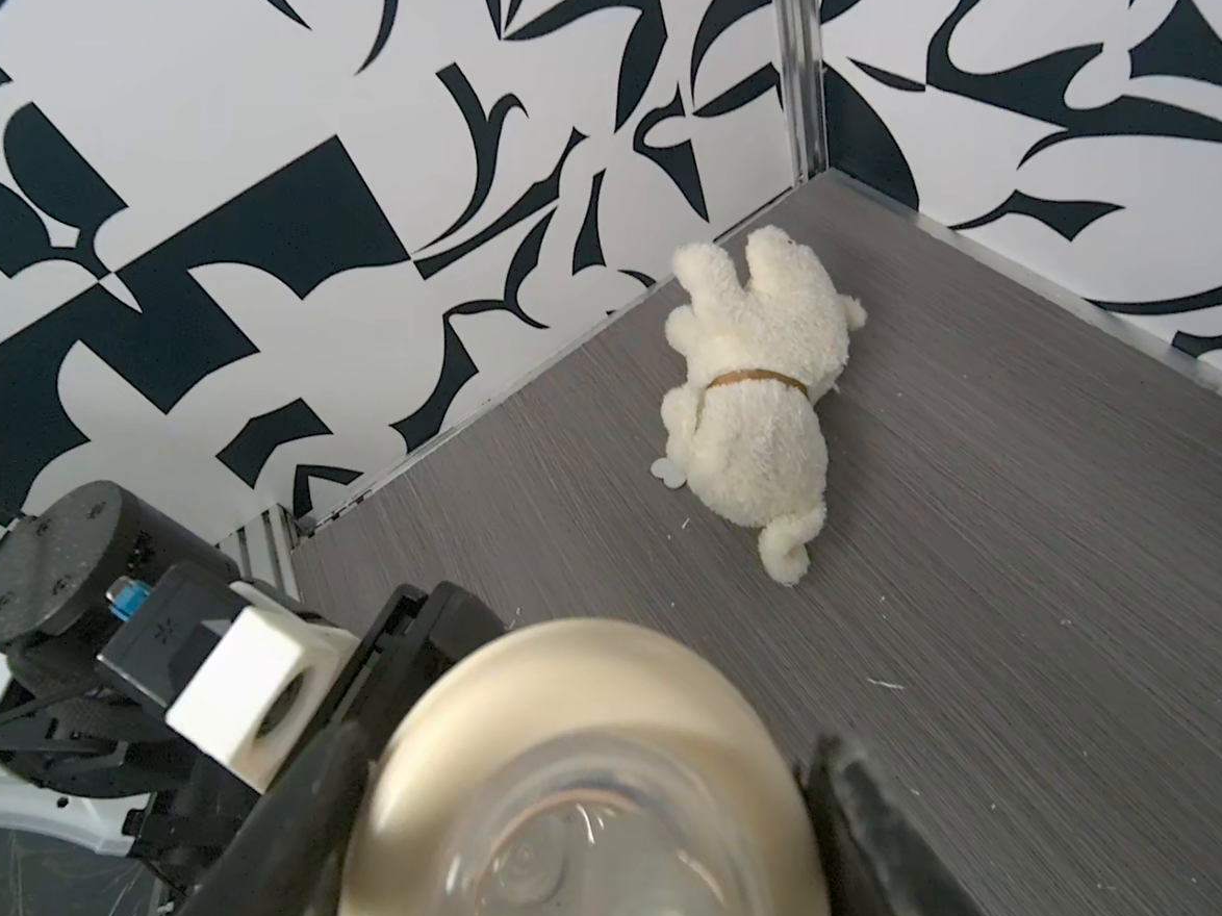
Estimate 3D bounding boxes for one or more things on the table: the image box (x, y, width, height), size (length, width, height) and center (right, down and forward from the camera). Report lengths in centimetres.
1. white plush toy: [652, 226, 213, 360], [23.8, 15.7, 12.2], [11.1, -4.9, 58.1] cm

